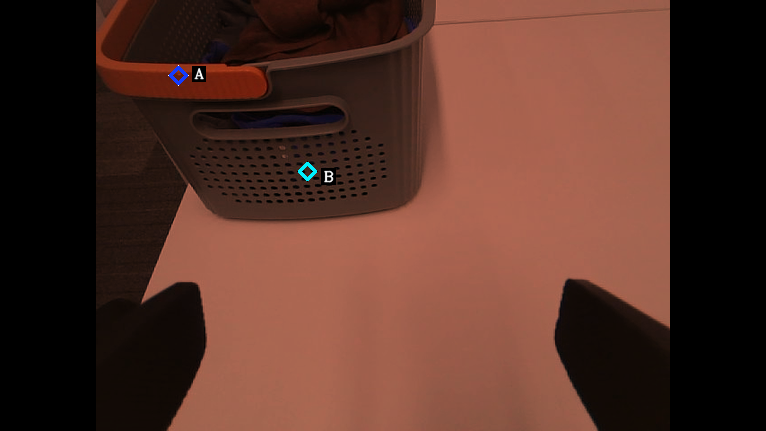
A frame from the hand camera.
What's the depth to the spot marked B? 0.390 meters.
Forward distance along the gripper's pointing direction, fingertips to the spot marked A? 0.213 meters.
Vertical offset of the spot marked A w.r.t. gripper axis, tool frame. Up: 0.041 meters.
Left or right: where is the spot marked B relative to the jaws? Left.
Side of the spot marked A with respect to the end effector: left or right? Left.
